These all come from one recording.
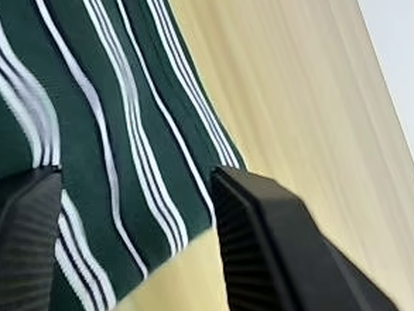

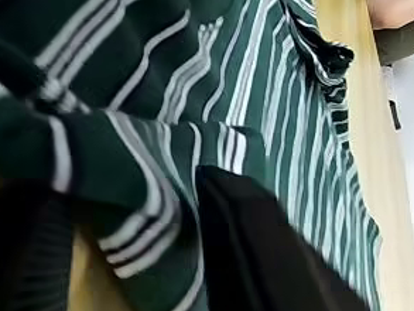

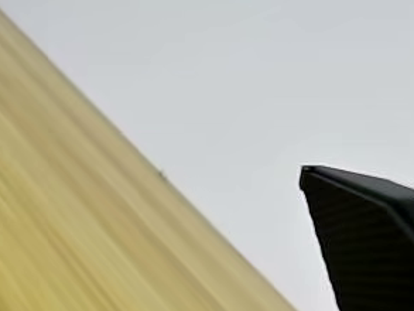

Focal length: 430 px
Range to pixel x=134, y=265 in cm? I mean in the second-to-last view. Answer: 10.1 cm
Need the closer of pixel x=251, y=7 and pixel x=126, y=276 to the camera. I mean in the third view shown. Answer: pixel x=126, y=276
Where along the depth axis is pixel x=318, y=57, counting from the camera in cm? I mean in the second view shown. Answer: 30.5 cm
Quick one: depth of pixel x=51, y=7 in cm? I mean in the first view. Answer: 11.2 cm
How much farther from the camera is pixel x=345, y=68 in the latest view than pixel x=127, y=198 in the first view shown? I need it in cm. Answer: 57.2 cm
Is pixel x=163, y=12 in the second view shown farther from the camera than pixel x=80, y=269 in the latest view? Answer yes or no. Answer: no
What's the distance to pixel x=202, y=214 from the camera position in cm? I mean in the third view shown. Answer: 76.8 cm
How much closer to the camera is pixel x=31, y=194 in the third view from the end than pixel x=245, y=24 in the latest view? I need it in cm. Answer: 65.2 cm
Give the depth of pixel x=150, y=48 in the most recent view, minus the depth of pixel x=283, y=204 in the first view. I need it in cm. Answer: 70.5 cm
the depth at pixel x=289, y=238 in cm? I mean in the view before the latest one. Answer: 7.3 cm
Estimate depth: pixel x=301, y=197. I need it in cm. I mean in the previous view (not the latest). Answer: 25.5 cm
